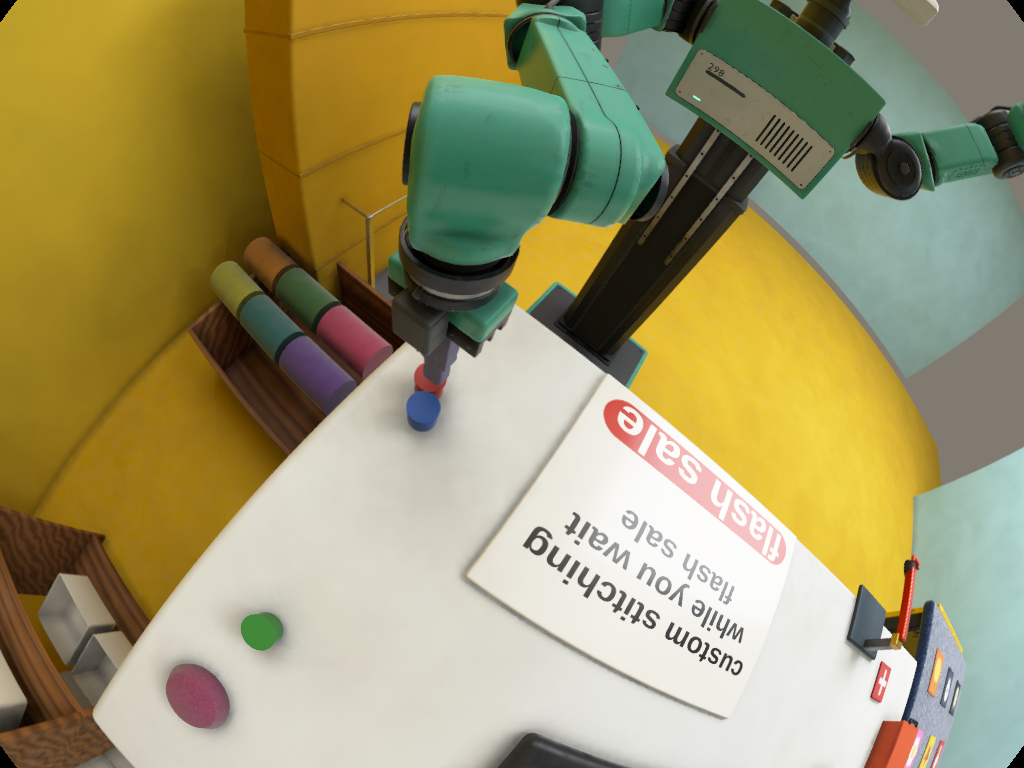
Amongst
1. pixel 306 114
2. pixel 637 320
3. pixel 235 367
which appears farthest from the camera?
pixel 235 367

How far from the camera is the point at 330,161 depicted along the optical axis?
69.6cm

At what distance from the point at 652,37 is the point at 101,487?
188.95 inches

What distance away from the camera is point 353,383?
2.774 feet

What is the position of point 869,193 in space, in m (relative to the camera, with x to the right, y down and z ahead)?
(3.314, -1.766, 2.044)

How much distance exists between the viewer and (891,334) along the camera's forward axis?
2.648 metres

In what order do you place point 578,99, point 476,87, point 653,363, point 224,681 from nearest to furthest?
point 476,87
point 578,99
point 224,681
point 653,363

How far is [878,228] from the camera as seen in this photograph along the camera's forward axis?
2.174 metres

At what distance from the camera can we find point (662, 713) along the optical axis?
0.298 meters

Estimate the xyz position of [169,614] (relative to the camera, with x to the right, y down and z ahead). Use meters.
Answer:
(-0.347, 0.233, 0.216)

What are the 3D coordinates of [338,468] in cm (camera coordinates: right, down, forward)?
(-17.3, 8.4, 34.3)

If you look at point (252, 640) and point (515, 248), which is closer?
point (515, 248)

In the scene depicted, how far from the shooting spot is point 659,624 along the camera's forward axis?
1.125ft

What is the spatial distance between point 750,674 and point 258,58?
1.352m

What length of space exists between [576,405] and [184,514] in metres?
1.189

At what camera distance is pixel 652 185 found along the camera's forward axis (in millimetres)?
156

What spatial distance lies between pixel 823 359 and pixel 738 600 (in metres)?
2.595

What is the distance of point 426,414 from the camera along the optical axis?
0.359 meters

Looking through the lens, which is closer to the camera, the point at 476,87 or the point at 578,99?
the point at 476,87

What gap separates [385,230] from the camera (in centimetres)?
109.5

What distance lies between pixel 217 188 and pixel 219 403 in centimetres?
69.5

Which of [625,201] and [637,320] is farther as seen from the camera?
[637,320]

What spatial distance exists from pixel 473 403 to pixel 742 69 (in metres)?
0.561
